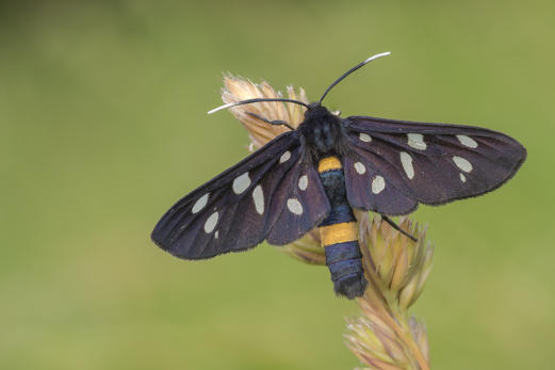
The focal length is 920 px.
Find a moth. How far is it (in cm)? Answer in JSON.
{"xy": [333, 183], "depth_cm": 9.3}
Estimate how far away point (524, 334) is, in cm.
12.2
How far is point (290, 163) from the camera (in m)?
0.096
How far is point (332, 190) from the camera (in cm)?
9.2
